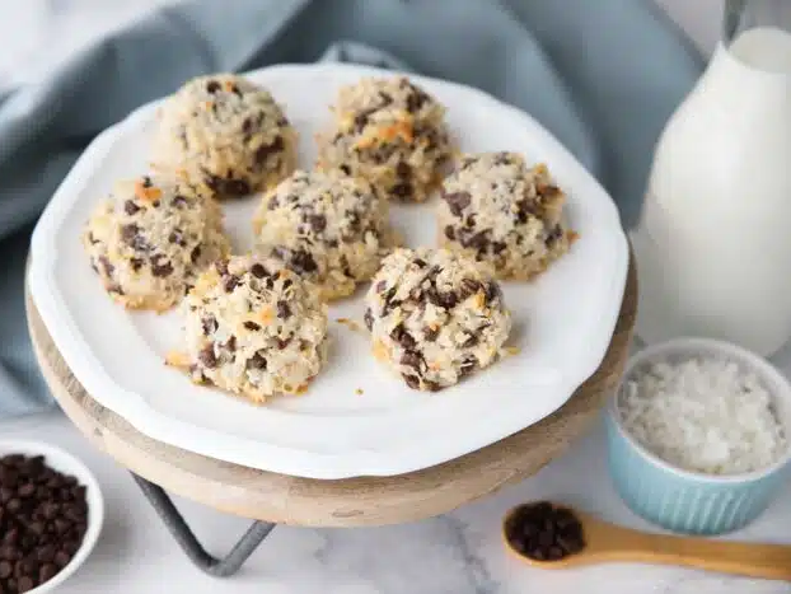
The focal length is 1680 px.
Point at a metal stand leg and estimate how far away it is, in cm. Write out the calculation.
Position in the image: (193, 542)
Edges: (132, 477), (246, 560)
Size in pixels = √((246 − 132)² + (560 − 477)²) = 141 px
Real size ≈ 5.6 cm
Depth = focal length × real size / size in pixels = 1680 × 5.6 / 141 = 66.7 cm
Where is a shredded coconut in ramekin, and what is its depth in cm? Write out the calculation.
Position in the image: (703, 416)
Edges: (621, 393), (785, 440)
Size in pixels = √((785 − 621)² + (440 − 393)²) = 171 px
Real size ≈ 7.1 cm
Depth = focal length × real size / size in pixels = 1680 × 7.1 / 171 = 69.8 cm
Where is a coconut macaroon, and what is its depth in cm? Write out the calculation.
Position in the image: (253, 328)
Edges: (183, 310), (326, 347)
Size in pixels = √((326 − 183)² + (347 − 310)²) = 148 px
Real size ≈ 5.5 cm
Depth = focal length × real size / size in pixels = 1680 × 5.5 / 148 = 62.4 cm
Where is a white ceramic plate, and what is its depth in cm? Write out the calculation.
Position in the image: (335, 396)
Edges: (45, 319), (619, 304)
Size in pixels = √((619 − 45)² + (319 − 304)²) = 574 px
Real size ≈ 22.0 cm
Depth = focal length × real size / size in pixels = 1680 × 22.0 / 574 = 64.4 cm
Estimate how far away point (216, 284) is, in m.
0.636
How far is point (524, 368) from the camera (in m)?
0.635
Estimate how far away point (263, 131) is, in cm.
70.6
